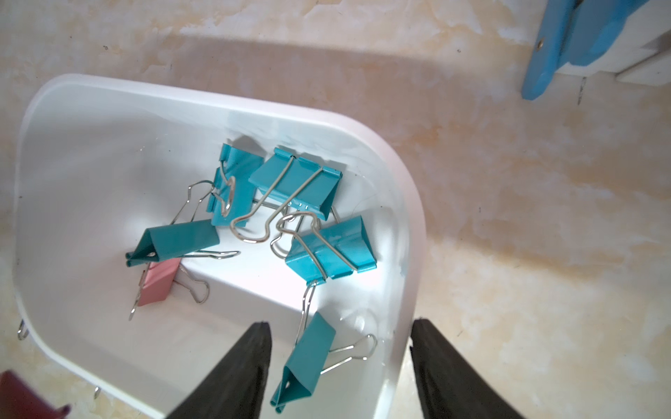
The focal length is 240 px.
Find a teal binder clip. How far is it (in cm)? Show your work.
Pixel: (238, 163)
Opposite edges: (224, 225), (243, 151)
Size in pixels = √((243 − 224)² + (225 − 151)²) = 76 px
True size ≈ 5.5 cm
Distance = focal length × true size ÷ size in pixels = 240 × 5.5 ÷ 76 = 17.4 cm
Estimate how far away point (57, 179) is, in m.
0.165
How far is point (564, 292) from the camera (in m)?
0.141
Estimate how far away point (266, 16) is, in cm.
18.2
